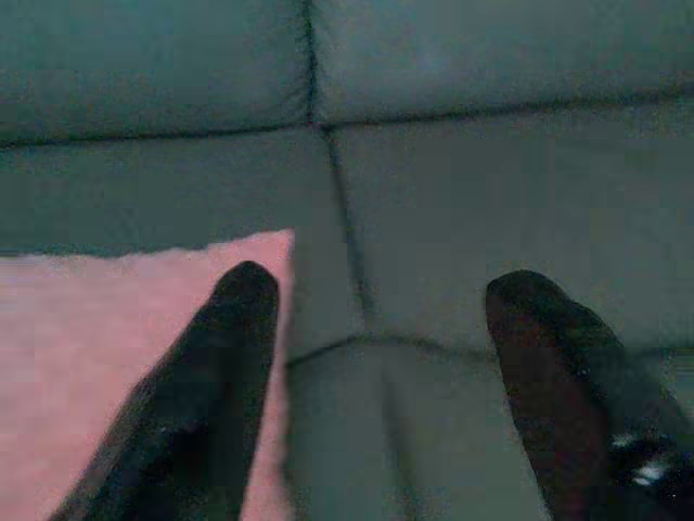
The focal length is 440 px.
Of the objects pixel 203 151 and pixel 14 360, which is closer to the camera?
pixel 14 360

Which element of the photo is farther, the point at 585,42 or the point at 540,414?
the point at 585,42

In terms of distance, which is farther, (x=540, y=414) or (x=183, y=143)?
(x=183, y=143)

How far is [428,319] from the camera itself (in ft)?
1.119

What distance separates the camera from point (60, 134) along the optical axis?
0.436 metres

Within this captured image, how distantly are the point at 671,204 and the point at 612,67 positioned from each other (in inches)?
7.33

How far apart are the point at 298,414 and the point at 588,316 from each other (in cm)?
25.0

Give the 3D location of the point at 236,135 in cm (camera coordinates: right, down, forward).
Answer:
(-11.8, -12.9, 46.6)

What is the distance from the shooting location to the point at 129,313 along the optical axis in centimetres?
24.1

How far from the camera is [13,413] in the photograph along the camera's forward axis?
205 millimetres

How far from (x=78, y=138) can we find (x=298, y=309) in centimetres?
30.5

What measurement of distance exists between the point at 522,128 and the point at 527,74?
63 mm

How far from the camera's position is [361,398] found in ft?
0.988

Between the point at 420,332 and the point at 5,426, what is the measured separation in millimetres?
253

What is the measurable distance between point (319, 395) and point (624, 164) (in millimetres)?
376

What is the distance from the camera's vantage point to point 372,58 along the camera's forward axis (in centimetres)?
45.3

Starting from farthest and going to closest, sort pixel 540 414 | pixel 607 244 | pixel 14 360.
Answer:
pixel 607 244 → pixel 14 360 → pixel 540 414

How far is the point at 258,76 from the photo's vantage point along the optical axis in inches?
17.71

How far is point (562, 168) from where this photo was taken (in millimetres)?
432

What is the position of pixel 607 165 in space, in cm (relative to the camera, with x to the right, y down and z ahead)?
(26.0, -9.1, 43.5)

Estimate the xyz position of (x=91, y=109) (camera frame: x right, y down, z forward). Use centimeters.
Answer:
(-25.1, -14.5, 42.7)

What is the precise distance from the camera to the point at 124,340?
0.759 ft

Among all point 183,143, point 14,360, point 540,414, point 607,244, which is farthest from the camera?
point 183,143
